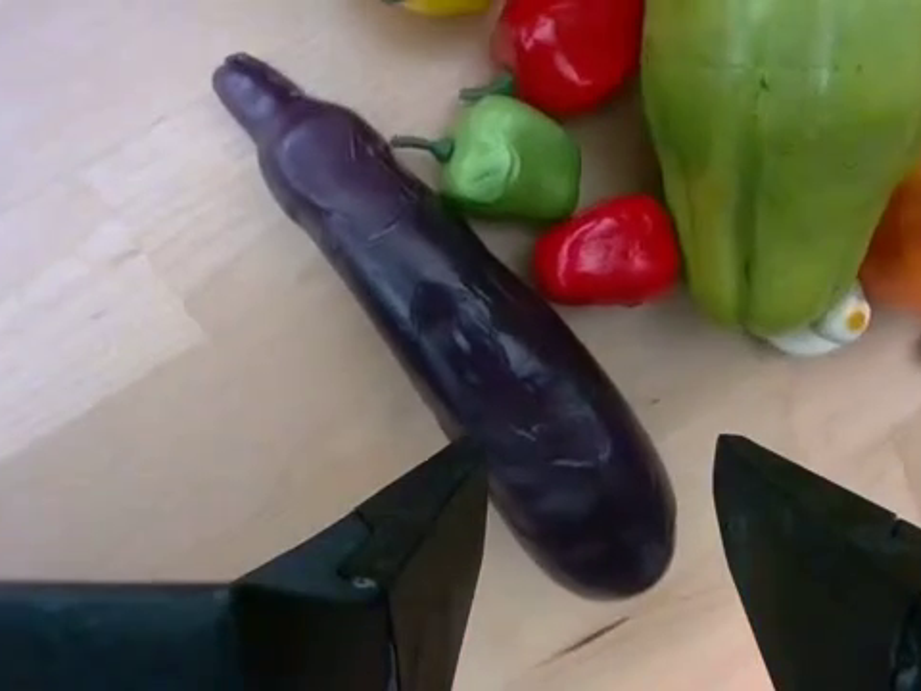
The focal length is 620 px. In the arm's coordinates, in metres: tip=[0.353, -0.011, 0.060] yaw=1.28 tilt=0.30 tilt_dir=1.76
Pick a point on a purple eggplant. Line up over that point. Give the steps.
Purple eggplant: at (463, 329)
Where the gripper would land: (552, 428)
Offset right in the picture ≈ -0.016 m
Offset up in the picture ≈ 0.020 m
Picture right, in the arm's axes = (cos(yaw), sin(yaw)) = (cos(1.28), sin(1.28)) = (0.287, 0.958)
Picture up, in the arm's axes = (-sin(yaw), cos(yaw)) = (-0.958, 0.287)
Move = offset right × picture right + offset up × picture up = -0.016 × (0.287, 0.958) + 0.020 × (-0.958, 0.287) = (-0.024, -0.010) m
Target = tip + move = (0.353, -0.011) + (-0.024, -0.010) = (0.329, -0.021) m
Distance to move = √((-0.024)² + (-0.010)²) = 0.026 m
Lined up already (within 0.02 m)? 0.026 ≥ 0.02, so no
